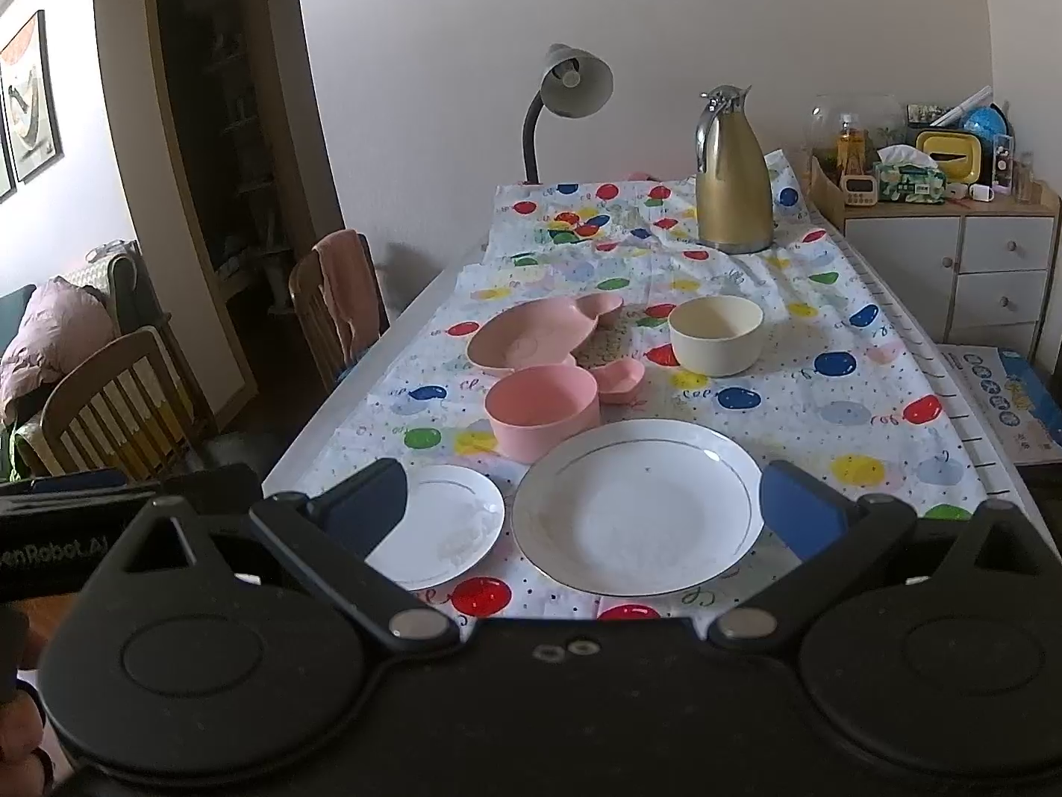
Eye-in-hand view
Would nudging the camera leftward bring the cream bowl @ 731,346 closer to the middle of the view?
no
Poking the cream bowl @ 731,346 so it moves toward the image's vertical centre line: right or left side?
right
